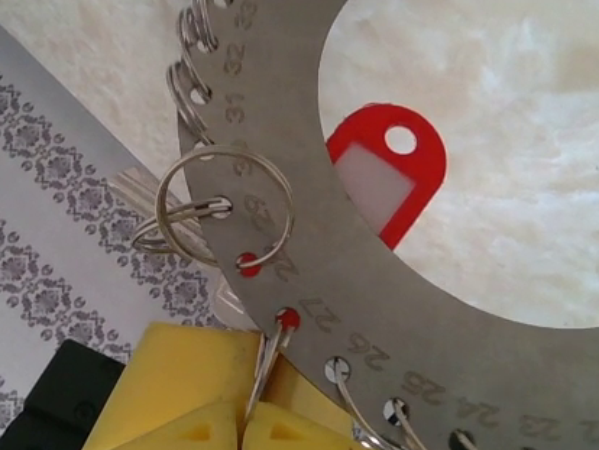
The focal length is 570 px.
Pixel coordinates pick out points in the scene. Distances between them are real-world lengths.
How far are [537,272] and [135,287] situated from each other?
535 millimetres

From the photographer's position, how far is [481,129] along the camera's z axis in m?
0.283

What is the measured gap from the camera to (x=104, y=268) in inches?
28.67

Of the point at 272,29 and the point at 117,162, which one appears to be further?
the point at 117,162

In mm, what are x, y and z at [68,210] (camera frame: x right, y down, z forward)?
(-306, -19, 727)

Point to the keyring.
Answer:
(259, 125)

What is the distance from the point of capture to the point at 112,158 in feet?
2.487

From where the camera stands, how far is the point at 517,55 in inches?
9.42

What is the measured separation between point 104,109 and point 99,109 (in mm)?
18

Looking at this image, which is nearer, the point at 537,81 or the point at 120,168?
the point at 537,81

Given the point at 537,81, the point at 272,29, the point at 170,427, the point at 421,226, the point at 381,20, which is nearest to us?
the point at 170,427

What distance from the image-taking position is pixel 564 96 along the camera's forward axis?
239 millimetres

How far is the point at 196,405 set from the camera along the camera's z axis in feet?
0.321

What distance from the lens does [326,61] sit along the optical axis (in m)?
0.319

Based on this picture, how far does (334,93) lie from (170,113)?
238 millimetres

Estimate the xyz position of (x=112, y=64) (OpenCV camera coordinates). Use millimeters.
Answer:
(-182, -156, 534)

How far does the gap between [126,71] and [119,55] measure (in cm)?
1.9

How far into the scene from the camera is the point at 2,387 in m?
0.658
